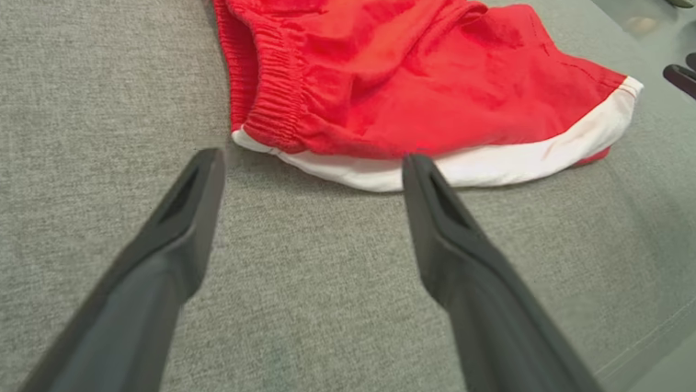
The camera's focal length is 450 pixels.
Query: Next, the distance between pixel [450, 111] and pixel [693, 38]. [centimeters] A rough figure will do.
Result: 309
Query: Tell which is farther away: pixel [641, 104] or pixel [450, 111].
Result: pixel [641, 104]
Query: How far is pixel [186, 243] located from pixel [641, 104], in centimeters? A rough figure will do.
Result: 48
